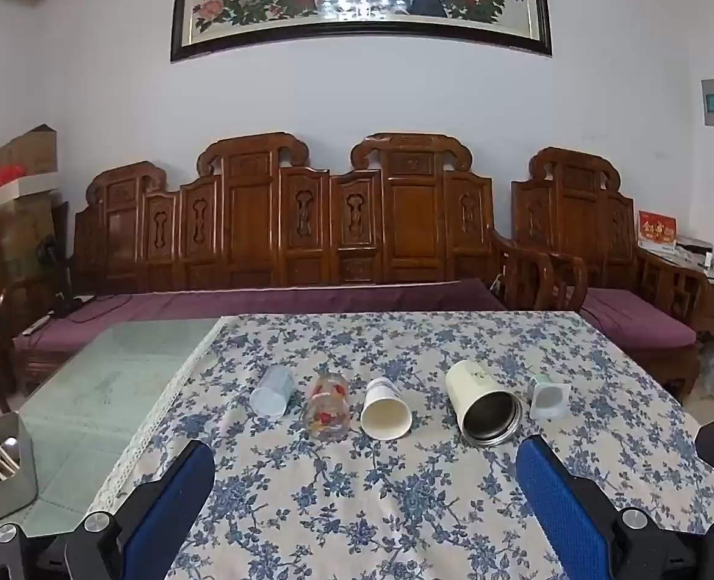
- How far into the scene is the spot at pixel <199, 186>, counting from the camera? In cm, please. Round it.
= 160
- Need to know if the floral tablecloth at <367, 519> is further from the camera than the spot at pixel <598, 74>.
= Nope.
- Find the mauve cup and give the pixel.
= No mauve cup in view.
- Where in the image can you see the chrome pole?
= Not in frame.
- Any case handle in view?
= Nope.
